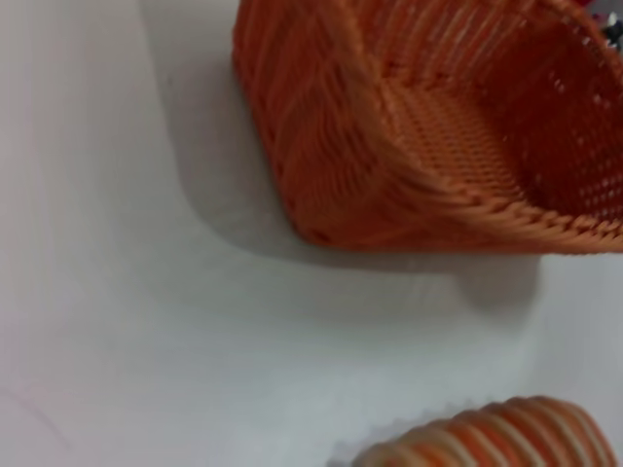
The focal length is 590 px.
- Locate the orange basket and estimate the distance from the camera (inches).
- [428, 127], 16.1 inches
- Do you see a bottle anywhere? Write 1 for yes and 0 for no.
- 0
